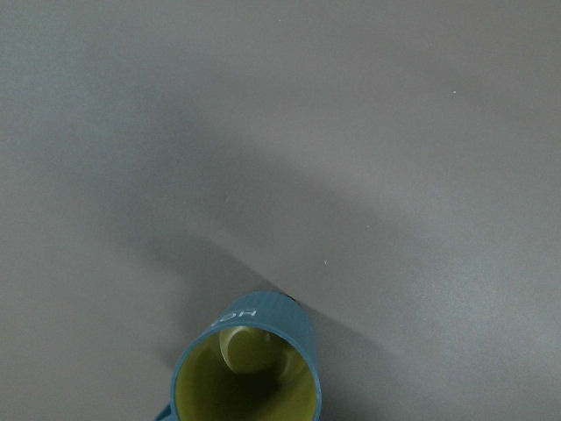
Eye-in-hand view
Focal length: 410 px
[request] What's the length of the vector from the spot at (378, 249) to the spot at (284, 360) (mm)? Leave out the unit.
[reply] 112
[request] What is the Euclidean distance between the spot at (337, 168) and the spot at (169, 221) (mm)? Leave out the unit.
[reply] 140
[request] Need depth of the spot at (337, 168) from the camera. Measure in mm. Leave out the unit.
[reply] 312
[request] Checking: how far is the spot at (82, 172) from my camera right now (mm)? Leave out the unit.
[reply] 330
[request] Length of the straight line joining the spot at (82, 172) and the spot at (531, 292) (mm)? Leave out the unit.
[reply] 360
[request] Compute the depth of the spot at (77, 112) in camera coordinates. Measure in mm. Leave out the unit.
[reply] 330
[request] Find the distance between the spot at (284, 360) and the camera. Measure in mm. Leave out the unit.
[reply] 314
